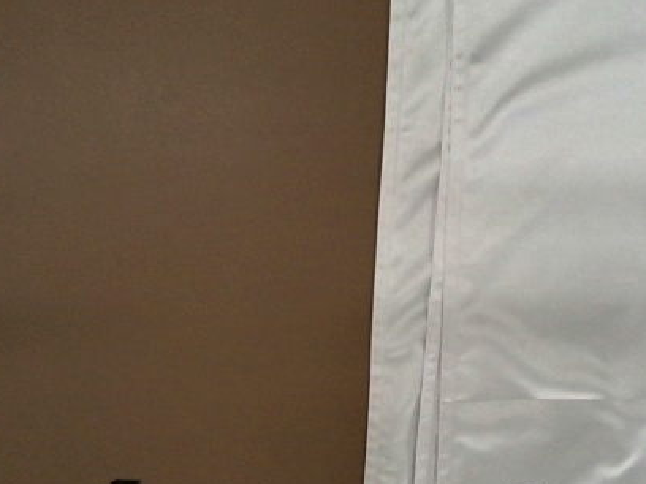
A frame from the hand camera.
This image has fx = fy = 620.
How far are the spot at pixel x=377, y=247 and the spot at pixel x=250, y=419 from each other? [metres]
~0.17 metres
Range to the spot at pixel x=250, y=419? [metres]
Somewhere near 0.49 metres.
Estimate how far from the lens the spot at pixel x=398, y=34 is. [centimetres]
Looks like 44 centimetres.
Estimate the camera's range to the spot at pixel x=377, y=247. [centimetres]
46 centimetres.
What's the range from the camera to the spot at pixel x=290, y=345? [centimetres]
It's about 48 centimetres away.
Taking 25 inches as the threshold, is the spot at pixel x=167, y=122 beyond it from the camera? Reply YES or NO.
NO
